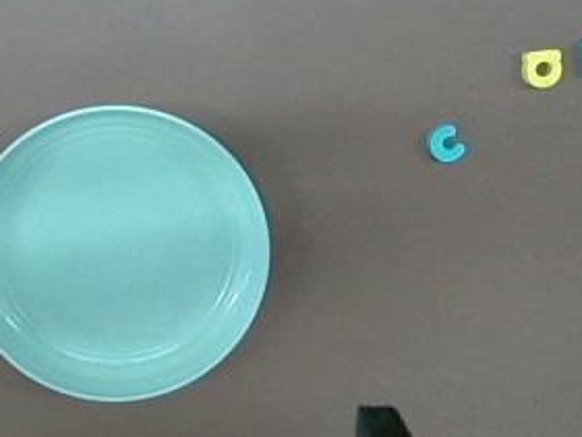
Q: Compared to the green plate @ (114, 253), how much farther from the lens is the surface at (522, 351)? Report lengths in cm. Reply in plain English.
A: About 8.2 centimetres.
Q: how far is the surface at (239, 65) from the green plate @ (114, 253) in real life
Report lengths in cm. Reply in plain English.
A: About 15.0 centimetres.
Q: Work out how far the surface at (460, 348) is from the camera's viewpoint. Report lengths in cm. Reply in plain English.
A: Maybe 60.4 centimetres.
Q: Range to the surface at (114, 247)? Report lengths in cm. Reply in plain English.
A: Maybe 53.2 centimetres.
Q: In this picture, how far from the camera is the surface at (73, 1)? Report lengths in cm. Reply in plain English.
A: Depth: 48.8 centimetres.
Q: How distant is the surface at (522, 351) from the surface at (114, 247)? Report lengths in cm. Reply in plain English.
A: My estimate is 30.0 centimetres.
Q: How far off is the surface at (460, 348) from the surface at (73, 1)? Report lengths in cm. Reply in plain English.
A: Roughly 36.1 centimetres.
